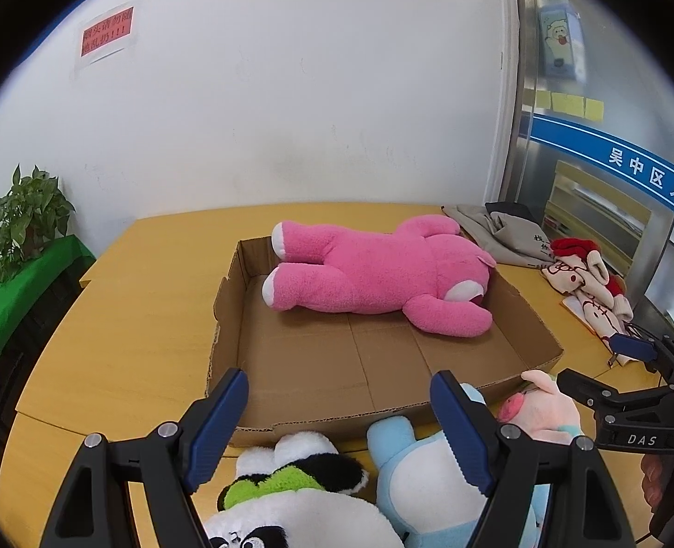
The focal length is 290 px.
### Can you tell how far the surface at (289, 458) is from the camera? Report lengths in cm.
Approximately 19.4 centimetres.

### What is the depth value of the pink bear at (374, 274)? Report lengths in cm.
Approximately 40.6 centimetres.

### What's the as-the-crow-flies distance from the pink bear at (374, 274) to the white panda at (300, 519)? Report lengths in cm.
Approximately 32.7 centimetres.

### Tell me which of the surface at (381, 536) and the surface at (521, 235) is more distant from the lens.
The surface at (521, 235).

### How far from the camera would you say the white panda at (300, 519) is? Report lengths in cm.
Approximately 12.2 centimetres.

### which is deeper the surface at (419, 509) or the surface at (346, 350)
The surface at (346, 350).

